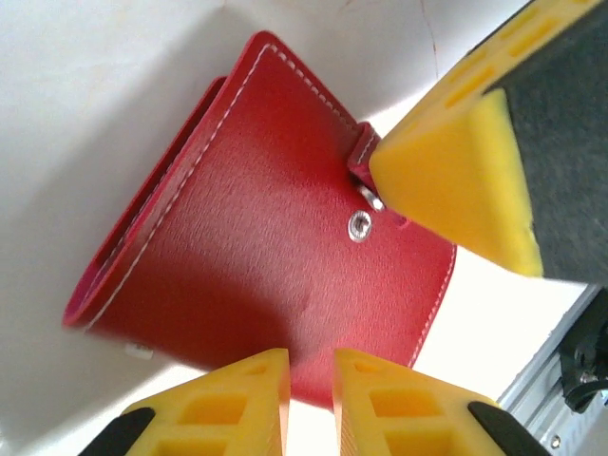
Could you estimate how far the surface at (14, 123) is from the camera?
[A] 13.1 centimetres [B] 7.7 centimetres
[B] 7.7 centimetres

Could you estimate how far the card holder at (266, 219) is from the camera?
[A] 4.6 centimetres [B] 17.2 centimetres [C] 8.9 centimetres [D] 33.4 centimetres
[C] 8.9 centimetres

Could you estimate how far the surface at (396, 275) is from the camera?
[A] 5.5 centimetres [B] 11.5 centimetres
[B] 11.5 centimetres

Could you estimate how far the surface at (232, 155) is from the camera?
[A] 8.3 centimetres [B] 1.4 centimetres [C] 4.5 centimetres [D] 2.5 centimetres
[A] 8.3 centimetres

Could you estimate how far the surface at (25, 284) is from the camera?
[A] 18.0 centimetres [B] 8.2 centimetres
[B] 8.2 centimetres

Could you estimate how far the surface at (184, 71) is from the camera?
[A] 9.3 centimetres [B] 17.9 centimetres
[A] 9.3 centimetres

